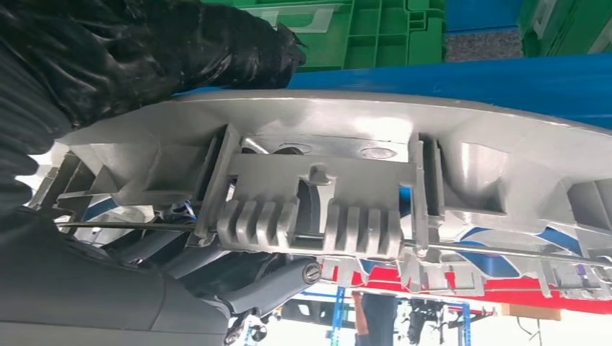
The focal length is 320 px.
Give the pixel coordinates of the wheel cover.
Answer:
(360, 181)

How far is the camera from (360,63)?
321mm

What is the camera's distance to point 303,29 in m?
0.387
